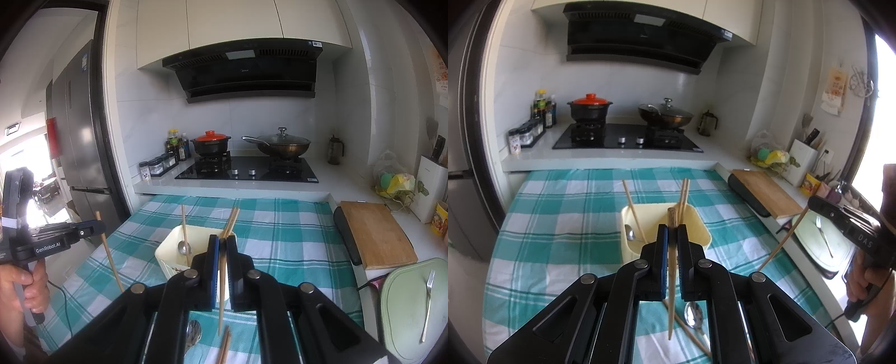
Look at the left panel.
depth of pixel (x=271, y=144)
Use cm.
78.2 cm.
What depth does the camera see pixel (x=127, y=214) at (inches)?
37.6 in.
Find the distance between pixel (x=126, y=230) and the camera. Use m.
0.621 m.
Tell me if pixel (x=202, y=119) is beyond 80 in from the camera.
No.
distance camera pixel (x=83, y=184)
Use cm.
103.6 cm.
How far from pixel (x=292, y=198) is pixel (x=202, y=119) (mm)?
901 mm.
